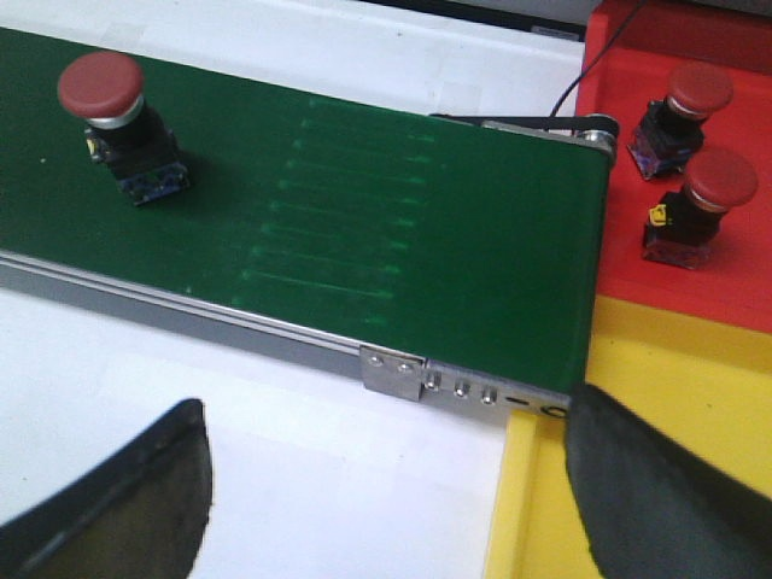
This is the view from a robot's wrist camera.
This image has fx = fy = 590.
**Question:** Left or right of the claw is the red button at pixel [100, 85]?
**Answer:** left

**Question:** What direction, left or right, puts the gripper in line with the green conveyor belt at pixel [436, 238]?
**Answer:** right

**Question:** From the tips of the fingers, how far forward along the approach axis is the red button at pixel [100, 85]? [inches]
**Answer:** 8 inches

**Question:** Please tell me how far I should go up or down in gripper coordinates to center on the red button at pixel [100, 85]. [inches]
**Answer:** 2 inches up

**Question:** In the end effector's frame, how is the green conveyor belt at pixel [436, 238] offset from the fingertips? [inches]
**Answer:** 1 inch right, then 1 inch down, then 8 inches forward

